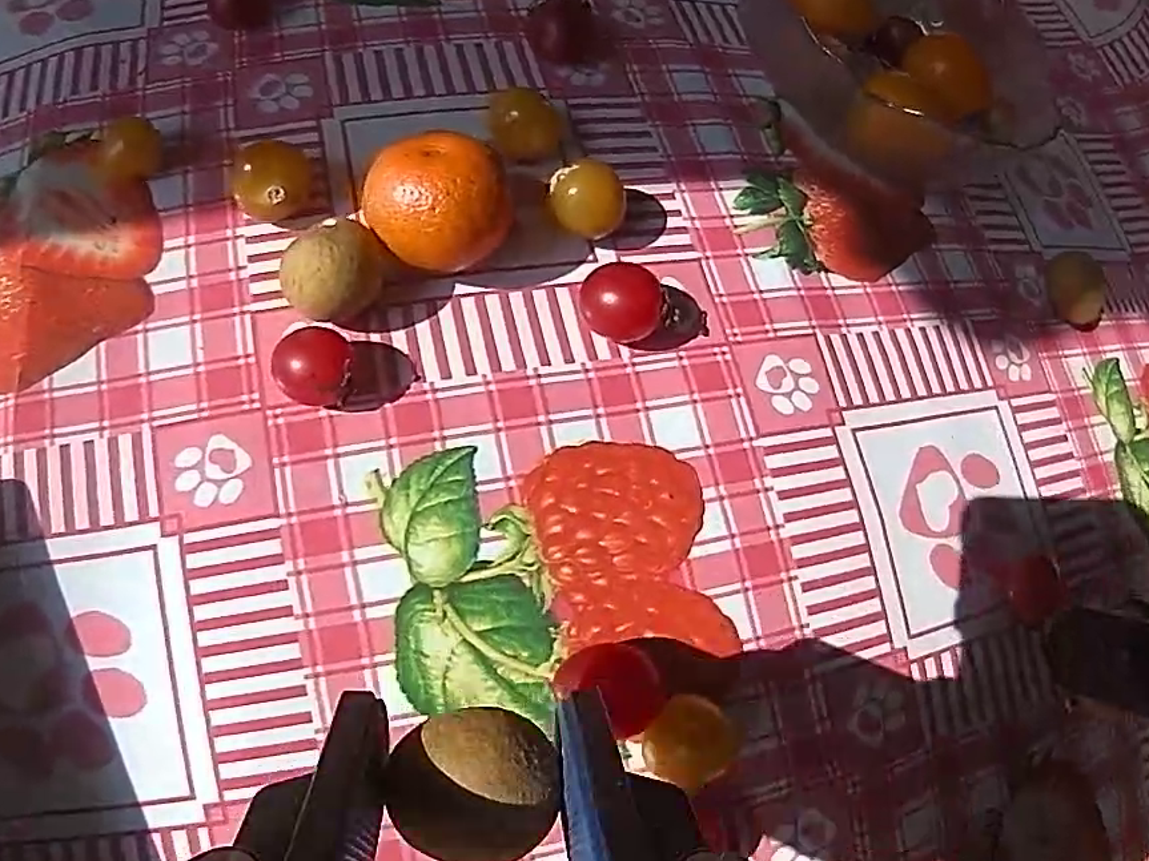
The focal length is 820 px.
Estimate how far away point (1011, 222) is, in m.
0.255
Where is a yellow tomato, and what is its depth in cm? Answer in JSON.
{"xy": [687, 735], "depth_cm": 17.7}
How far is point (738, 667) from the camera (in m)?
0.198
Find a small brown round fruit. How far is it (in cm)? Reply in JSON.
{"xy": [471, 781], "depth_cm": 10.8}
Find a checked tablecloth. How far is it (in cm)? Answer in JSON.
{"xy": [931, 502], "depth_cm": 21.7}
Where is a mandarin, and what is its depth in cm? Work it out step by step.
Position in the image: (437, 200)
Edges: (365, 225), (507, 183)
Size in pixels = sqrt((507 - 365)**2 + (225 - 183)**2) = 148 px
Physical size ~ 3.7 cm
Distance = focal length * physical size / size in pixels = 820 * 3.7 / 148 = 20.5 cm
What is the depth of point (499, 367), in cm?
21.3
